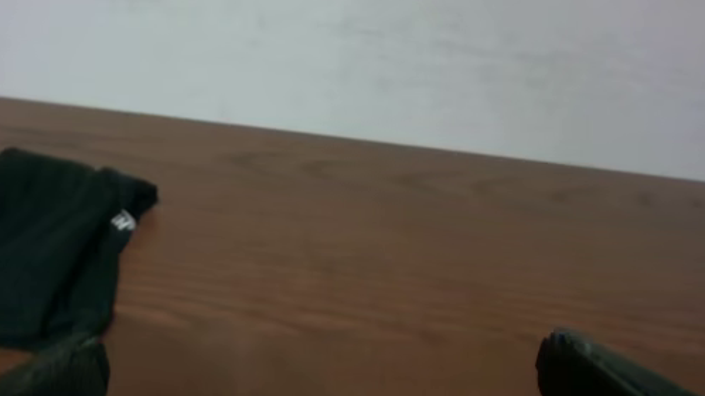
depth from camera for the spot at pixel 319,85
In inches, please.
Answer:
23.1 in.
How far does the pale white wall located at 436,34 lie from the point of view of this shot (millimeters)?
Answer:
572 mm.
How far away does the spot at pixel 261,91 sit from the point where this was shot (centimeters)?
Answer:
58.2 cm.
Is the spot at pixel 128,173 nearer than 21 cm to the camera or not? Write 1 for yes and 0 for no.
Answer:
0
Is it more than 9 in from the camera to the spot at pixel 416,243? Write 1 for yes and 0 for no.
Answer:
1
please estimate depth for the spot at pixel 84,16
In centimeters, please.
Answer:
51.3 cm.
